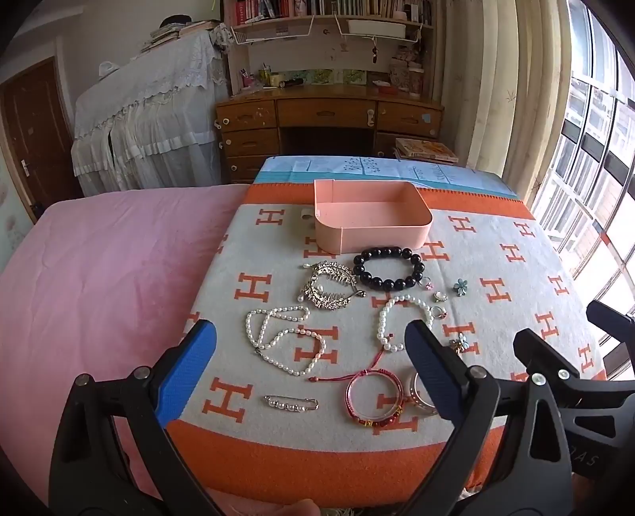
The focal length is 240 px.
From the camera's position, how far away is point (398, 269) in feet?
1.069

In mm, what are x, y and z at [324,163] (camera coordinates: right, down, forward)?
(30, -210, 573)

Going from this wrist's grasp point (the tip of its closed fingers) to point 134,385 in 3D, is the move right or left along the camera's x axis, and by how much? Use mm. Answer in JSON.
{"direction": "left", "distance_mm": 60}

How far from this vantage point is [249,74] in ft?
4.203

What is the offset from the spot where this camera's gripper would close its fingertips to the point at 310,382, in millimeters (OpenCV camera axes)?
(-1, 103, 95)

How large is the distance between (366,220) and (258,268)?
0.193 meters

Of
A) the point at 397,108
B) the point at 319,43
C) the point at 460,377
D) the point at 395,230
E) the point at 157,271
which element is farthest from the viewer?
the point at 319,43

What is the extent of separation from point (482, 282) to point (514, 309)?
6.8cm

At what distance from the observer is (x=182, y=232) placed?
0.611 m

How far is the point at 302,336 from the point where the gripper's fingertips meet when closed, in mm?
150

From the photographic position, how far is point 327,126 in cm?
112.4

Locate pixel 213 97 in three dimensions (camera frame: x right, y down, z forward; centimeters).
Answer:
(-58.2, -89.5, 115.9)

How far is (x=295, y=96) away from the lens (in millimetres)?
1033

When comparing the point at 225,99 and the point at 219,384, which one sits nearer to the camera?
the point at 219,384

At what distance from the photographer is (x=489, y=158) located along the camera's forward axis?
66.2cm

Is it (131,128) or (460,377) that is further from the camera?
(131,128)

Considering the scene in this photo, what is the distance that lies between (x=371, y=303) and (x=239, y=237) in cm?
23.3

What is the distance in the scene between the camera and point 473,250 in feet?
1.122

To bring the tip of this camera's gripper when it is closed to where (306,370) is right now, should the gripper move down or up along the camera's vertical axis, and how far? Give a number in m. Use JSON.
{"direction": "down", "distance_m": 0.093}

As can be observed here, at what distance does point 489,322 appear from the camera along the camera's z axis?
24.9 cm

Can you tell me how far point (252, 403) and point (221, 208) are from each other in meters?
0.578

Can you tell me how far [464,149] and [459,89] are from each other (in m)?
0.307

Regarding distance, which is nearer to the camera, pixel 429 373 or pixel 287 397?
pixel 429 373

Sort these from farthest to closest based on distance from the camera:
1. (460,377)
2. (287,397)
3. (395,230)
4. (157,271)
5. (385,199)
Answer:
(157,271)
(385,199)
(395,230)
(287,397)
(460,377)

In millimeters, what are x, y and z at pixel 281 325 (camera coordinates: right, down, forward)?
(-35, 89, 276)

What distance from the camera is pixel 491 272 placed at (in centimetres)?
30.7

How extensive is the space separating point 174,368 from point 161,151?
1536 millimetres
